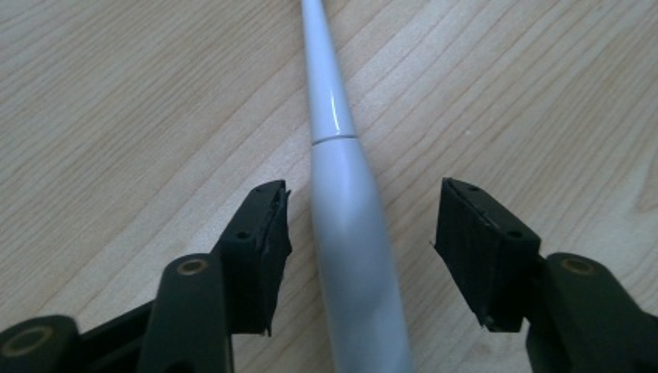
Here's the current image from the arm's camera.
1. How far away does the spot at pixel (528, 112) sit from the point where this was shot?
about 12.4 cm
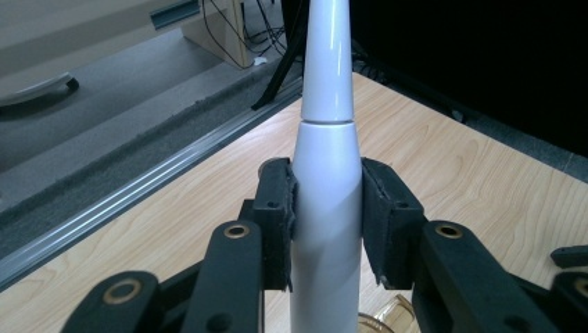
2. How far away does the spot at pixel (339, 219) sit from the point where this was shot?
about 8.5 cm
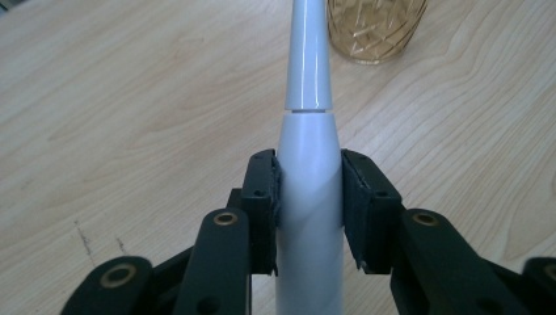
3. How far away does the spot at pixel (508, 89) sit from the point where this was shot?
about 21.3 cm
